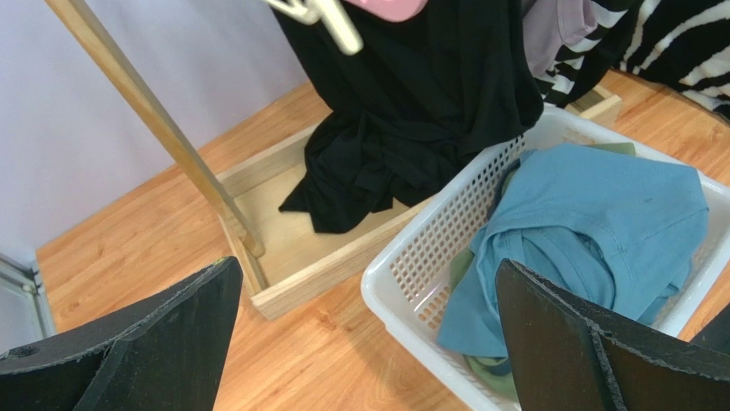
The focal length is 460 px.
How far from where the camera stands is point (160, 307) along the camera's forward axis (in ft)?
0.322

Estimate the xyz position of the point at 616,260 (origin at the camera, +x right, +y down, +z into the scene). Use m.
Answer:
(0.234, 0.051, 0.418)

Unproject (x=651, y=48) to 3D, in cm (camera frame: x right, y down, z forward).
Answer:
(42.2, -23.1, 66.2)

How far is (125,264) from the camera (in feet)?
2.285

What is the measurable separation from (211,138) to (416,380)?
1.795 ft

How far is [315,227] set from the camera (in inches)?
25.67

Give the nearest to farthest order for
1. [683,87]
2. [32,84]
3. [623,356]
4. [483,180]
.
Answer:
[623,356], [483,180], [32,84], [683,87]

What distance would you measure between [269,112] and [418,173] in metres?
0.349

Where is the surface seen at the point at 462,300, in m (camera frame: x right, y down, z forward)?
(0.109, 0.106, 0.506)

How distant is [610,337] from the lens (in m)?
0.083

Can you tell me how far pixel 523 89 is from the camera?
49.4 centimetres

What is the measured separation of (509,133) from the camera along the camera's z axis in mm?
516

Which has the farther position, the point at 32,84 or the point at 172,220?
the point at 172,220

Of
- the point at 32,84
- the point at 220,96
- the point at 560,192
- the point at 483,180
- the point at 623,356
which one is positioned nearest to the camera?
the point at 623,356

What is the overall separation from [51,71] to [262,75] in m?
0.308

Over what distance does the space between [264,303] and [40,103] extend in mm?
416

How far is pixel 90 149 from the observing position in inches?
27.55

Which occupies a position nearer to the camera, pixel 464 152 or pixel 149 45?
pixel 464 152

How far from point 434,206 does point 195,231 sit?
39.1 centimetres

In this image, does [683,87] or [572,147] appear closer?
[572,147]

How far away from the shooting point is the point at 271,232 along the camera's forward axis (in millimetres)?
671

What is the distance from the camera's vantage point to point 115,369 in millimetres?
76

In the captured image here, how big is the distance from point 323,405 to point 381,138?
348 millimetres
